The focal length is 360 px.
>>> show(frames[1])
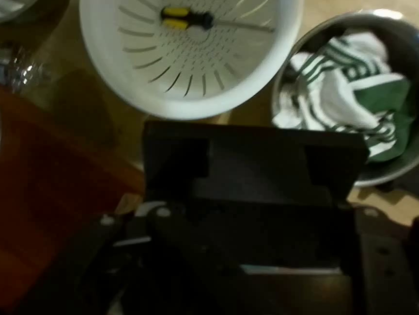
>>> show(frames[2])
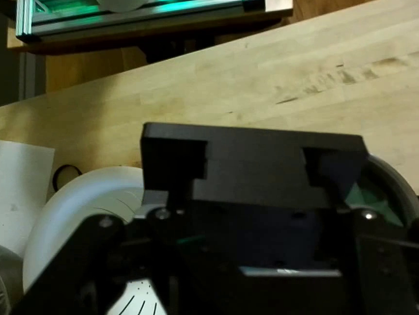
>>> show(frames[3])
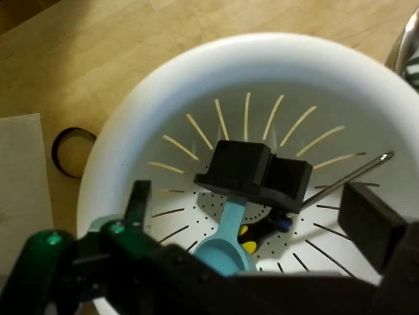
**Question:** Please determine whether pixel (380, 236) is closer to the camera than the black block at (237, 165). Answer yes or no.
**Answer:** Yes

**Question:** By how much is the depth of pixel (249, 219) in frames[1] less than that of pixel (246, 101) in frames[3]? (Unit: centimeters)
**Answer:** 14 centimeters

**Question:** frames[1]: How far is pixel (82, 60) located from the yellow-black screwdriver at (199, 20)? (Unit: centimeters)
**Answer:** Roughly 22 centimeters

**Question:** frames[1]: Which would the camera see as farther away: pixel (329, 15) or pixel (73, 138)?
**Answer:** Pixel (329, 15)

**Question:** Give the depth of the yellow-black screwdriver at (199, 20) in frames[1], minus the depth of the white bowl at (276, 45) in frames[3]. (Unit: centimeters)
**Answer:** 26 centimeters

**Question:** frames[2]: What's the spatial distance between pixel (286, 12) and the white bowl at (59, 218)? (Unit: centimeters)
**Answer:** Roughly 52 centimeters

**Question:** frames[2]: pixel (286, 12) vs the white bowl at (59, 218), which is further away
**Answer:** Pixel (286, 12)

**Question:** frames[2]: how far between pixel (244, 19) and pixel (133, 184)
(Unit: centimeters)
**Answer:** Roughly 40 centimeters

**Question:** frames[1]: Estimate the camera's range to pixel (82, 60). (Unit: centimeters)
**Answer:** Roughly 58 centimeters

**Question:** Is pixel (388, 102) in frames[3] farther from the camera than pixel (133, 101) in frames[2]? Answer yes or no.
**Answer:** No

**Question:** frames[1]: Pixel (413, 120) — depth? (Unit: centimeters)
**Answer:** Roughly 51 centimeters

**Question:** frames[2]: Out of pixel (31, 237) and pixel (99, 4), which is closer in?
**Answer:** Pixel (31, 237)

